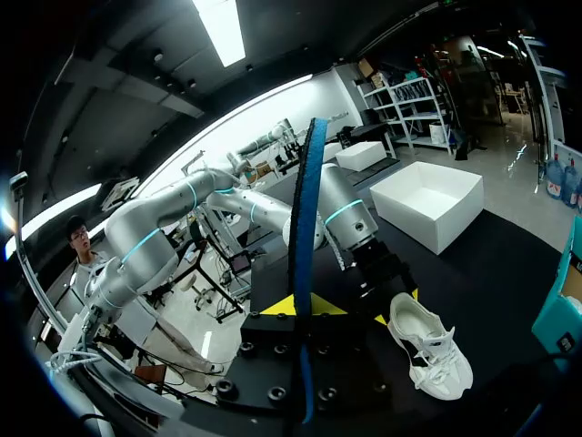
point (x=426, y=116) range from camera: 256 centimeters
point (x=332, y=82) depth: 391 centimeters
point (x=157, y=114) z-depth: 268 centimeters
